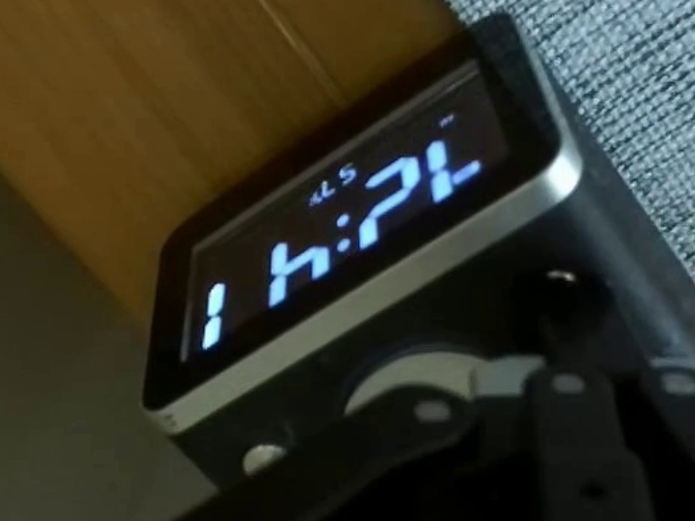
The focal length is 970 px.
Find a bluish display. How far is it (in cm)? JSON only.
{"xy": [410, 162], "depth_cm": 19.8}
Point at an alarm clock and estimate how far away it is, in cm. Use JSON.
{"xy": [345, 271], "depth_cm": 18.8}
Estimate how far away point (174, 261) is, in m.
0.229
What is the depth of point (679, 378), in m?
0.128
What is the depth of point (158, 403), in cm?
19.3
